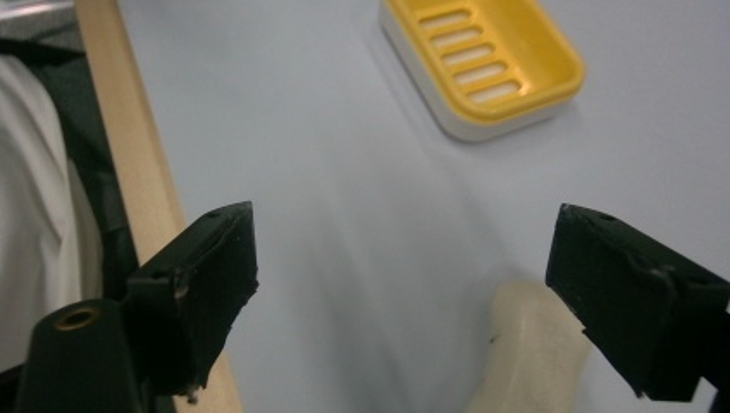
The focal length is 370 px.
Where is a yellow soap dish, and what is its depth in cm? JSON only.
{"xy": [493, 62], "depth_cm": 25.7}
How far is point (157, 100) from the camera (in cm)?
23.2
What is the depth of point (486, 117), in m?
0.210
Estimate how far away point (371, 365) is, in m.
0.188
